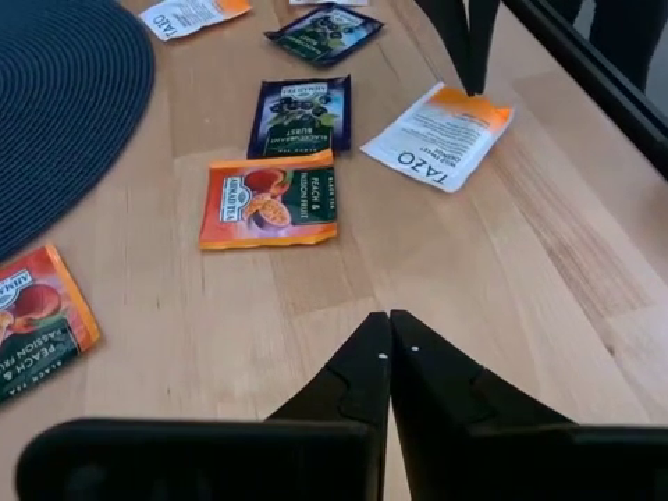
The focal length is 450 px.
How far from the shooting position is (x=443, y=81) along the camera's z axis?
31.4 cm

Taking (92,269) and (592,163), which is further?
(592,163)

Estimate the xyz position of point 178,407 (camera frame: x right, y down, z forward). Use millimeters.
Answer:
(-68, 69, 197)

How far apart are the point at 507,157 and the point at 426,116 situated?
5.9cm

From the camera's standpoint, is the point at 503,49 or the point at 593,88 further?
the point at 503,49

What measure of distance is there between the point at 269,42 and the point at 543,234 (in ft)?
0.82

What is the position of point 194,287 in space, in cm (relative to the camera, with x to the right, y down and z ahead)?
(-7.1, 1.9, 23.1)

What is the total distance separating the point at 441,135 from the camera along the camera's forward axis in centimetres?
28.0

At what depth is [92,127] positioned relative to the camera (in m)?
0.30

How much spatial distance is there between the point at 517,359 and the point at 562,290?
0.05m

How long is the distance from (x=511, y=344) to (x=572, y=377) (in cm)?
2.8

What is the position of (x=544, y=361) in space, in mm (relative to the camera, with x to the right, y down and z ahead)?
(94, 50, 200)

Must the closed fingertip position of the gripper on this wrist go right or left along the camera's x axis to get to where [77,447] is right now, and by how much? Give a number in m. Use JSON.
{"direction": "left", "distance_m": 0.031}

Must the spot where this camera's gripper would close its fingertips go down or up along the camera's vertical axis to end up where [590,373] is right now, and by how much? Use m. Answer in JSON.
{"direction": "down", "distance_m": 0.034}

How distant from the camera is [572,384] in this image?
0.19 meters

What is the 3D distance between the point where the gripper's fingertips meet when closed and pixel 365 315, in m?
0.11

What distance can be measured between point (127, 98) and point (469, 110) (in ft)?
0.78

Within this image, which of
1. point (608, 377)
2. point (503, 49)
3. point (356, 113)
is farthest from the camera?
point (503, 49)

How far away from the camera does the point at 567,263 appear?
0.23 metres

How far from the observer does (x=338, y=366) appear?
0.07 m

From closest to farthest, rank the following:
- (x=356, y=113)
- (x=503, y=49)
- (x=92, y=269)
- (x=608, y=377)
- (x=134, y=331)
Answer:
(x=608, y=377), (x=134, y=331), (x=92, y=269), (x=356, y=113), (x=503, y=49)

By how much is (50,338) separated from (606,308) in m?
0.27

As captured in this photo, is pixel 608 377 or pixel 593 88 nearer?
pixel 608 377

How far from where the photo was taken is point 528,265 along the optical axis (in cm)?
22.8

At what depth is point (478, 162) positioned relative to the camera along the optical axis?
264mm

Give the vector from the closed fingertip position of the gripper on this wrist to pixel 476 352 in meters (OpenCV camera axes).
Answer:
(0.054, 0.027, 0.094)

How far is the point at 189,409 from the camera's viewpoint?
0.20 meters
